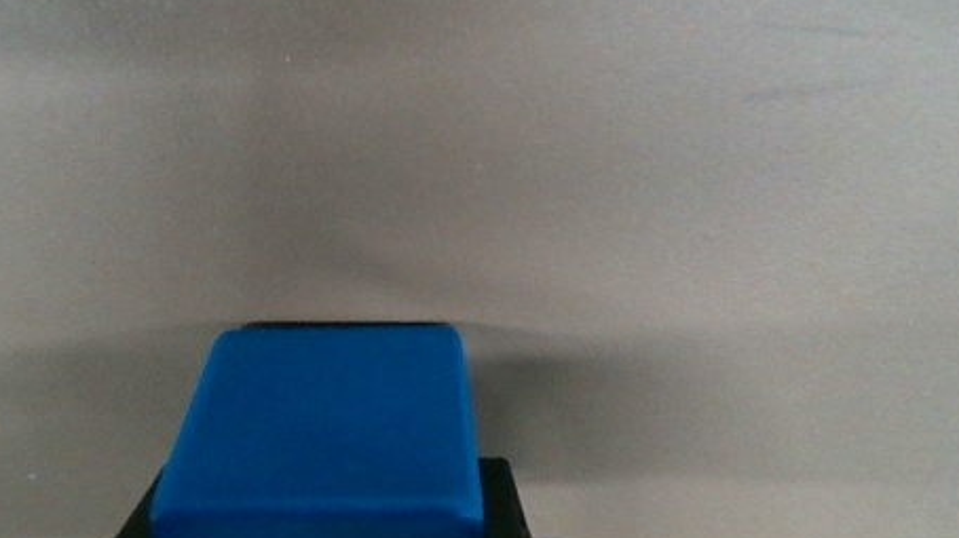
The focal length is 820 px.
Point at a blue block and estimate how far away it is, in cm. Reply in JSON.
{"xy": [320, 501], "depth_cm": 12.0}
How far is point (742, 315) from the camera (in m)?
0.156
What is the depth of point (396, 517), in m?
0.118
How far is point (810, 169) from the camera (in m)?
0.144
